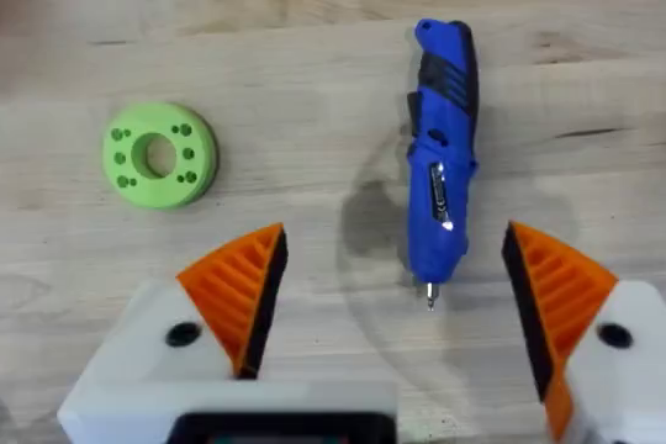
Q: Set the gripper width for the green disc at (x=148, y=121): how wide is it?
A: 9.1 cm
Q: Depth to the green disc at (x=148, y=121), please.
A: 36.5 cm
